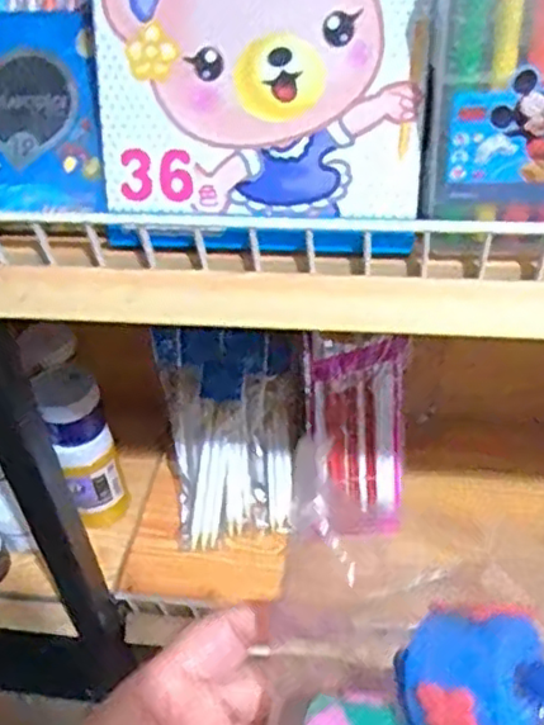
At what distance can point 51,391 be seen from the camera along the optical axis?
70.2 centimetres

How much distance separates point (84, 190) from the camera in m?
0.445

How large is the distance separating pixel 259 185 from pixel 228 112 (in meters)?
0.039

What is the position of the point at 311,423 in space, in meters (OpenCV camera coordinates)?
(0.039, 0.063, 0.758)

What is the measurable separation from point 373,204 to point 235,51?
10.3cm

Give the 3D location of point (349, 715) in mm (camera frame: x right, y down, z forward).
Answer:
(25, 116, 239)

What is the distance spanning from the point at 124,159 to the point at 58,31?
0.108 meters

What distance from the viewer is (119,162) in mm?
429

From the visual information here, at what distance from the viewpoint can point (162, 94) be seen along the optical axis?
41.9 cm

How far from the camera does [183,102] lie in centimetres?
41.7

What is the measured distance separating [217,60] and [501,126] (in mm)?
146

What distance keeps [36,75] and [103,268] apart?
0.393 ft

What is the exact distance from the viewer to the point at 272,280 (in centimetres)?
43.5

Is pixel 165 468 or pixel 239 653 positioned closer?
pixel 239 653

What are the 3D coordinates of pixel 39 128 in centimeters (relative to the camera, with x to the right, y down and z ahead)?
(-13.4, -13.4, 46.4)

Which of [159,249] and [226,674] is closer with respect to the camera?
[226,674]

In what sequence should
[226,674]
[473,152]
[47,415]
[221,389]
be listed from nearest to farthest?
[226,674], [473,152], [47,415], [221,389]

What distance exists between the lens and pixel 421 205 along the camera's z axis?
0.406 meters

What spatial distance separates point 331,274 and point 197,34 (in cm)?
13.8

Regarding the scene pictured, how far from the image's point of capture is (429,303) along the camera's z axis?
425mm

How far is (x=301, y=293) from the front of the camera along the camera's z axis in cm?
43.4

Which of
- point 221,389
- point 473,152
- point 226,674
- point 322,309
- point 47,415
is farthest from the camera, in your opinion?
point 221,389
